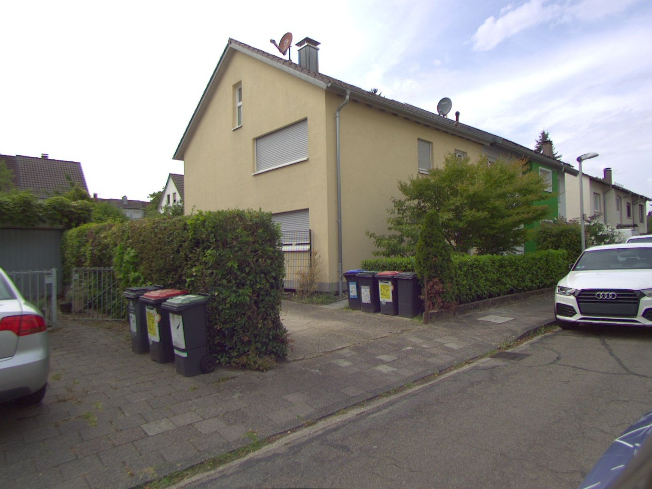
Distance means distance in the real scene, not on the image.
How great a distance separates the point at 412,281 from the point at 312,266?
12.1 ft

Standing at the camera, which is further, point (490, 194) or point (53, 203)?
point (53, 203)

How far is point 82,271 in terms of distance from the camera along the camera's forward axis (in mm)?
10232

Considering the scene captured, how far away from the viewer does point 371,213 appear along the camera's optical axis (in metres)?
12.8

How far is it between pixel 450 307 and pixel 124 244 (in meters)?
6.41

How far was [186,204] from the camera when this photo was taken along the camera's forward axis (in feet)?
59.6

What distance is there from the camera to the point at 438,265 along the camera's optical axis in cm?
830

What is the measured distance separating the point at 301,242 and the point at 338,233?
1198 mm

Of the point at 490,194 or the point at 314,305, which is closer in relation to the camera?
the point at 314,305

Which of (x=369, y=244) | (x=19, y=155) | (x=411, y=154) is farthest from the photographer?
(x=19, y=155)

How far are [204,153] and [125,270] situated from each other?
10.7 metres

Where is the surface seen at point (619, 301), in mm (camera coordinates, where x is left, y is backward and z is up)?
(-4840, -6977, -899)

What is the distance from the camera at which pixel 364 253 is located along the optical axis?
12.5 metres

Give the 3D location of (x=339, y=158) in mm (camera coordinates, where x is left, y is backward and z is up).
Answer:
(-370, -11670, 2388)

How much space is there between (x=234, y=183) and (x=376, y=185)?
5498 millimetres

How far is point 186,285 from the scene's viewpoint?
19.1ft

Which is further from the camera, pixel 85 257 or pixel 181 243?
pixel 85 257

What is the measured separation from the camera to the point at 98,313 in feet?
29.3

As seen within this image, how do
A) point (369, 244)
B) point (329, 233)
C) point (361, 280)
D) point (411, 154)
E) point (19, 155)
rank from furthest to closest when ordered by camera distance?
1. point (19, 155)
2. point (411, 154)
3. point (369, 244)
4. point (329, 233)
5. point (361, 280)

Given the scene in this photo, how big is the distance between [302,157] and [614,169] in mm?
45464

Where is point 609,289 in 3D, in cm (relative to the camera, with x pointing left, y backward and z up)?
(-469, -699, -72)

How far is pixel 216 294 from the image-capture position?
16.5 feet

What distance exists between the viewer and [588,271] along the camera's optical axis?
788 cm
